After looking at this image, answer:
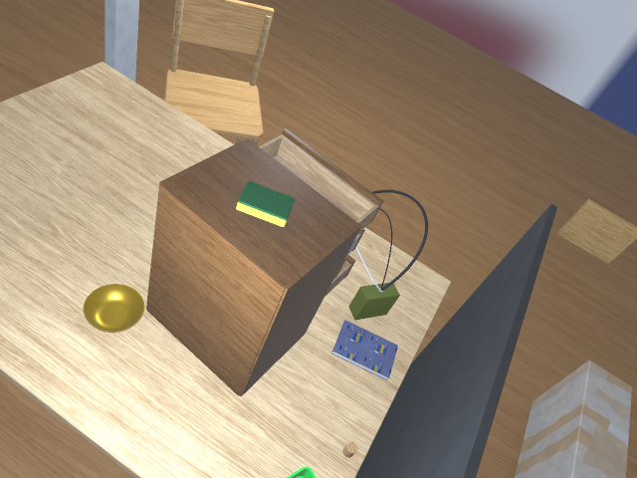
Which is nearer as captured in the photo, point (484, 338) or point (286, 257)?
point (286, 257)

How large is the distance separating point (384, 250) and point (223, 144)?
0.721 meters

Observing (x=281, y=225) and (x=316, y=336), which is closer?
(x=281, y=225)

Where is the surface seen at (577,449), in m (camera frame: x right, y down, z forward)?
(0.899, 0.730, 1.791)

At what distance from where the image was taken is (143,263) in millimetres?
1494

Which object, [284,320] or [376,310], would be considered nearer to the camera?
[284,320]

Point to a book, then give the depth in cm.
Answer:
(365, 350), 150.7 cm

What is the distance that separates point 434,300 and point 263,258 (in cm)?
89.6

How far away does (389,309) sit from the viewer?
161.0cm

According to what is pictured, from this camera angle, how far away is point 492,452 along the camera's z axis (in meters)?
2.142

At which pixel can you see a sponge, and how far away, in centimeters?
(265, 203), 107.9 centimeters

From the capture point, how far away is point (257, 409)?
130.7cm

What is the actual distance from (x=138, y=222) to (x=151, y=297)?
339 millimetres

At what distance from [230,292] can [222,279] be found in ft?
0.107

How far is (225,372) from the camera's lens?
1.297 meters

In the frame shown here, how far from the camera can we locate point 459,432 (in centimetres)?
102.4

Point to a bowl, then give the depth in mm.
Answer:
(113, 308), 1369 mm

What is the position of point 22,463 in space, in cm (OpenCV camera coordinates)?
(-93.0, 70.5, 162.2)

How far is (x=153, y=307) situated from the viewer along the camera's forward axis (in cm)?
136.2

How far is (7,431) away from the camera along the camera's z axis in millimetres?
1668
